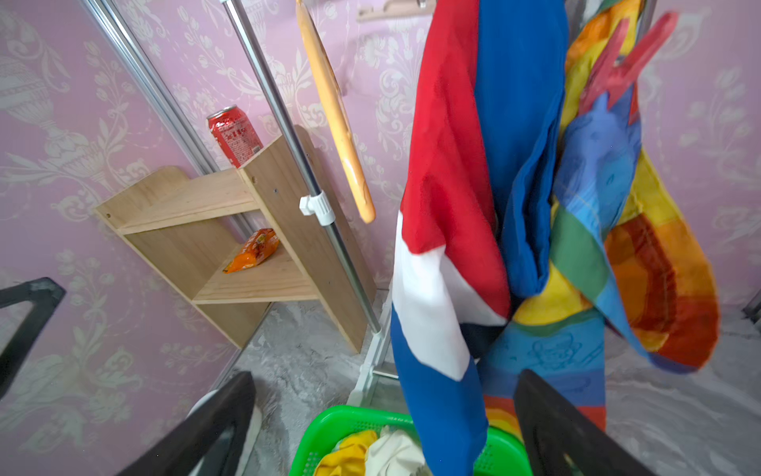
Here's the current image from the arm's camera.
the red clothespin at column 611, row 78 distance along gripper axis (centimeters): 11
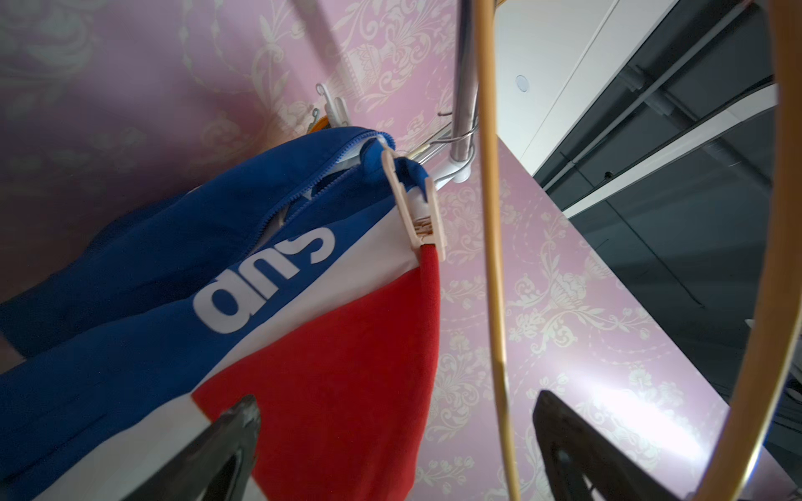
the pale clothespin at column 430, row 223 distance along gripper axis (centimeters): 11
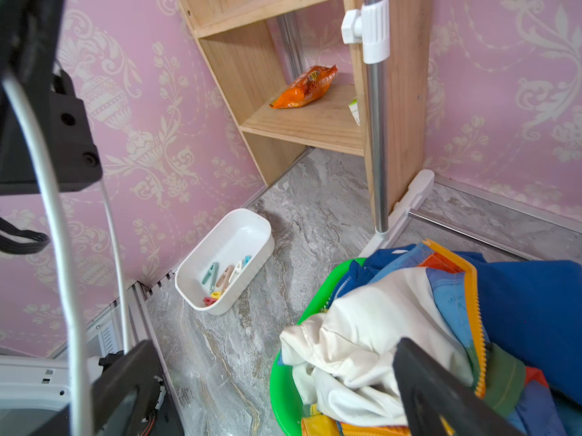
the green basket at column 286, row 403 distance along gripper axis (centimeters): 13
